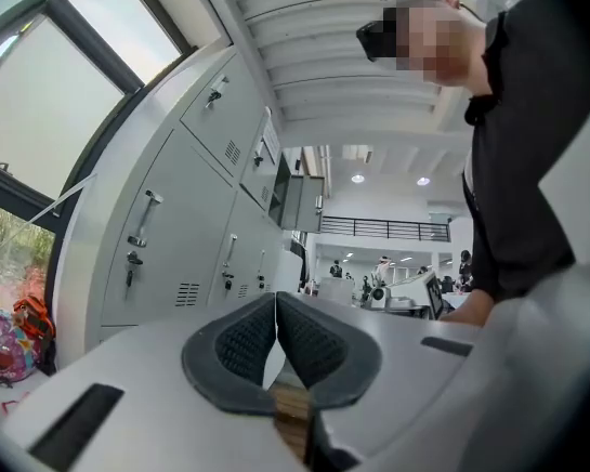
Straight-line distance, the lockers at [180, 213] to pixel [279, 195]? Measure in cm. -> 85.8 cm
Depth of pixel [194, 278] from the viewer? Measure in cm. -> 38.2 cm
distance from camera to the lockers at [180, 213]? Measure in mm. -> 318 mm
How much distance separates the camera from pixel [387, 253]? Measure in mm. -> 6793 mm
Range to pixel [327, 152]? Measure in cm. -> 489.1 cm
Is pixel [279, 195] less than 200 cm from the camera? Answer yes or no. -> yes
